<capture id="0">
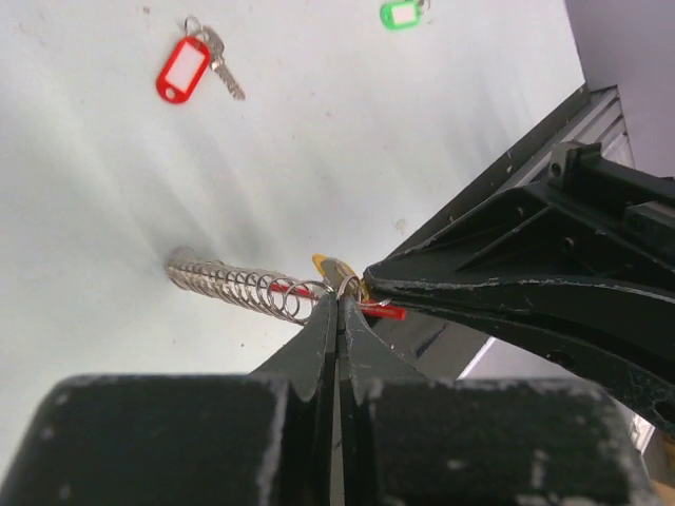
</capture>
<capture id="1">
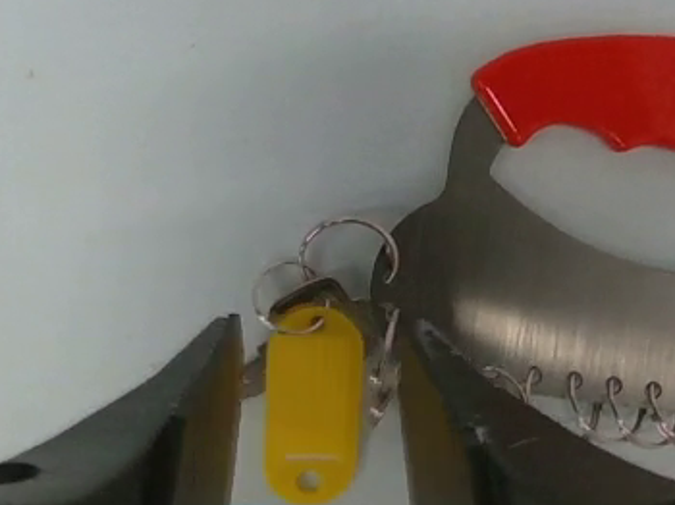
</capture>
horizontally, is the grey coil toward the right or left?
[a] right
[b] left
a

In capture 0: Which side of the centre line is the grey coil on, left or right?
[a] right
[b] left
b

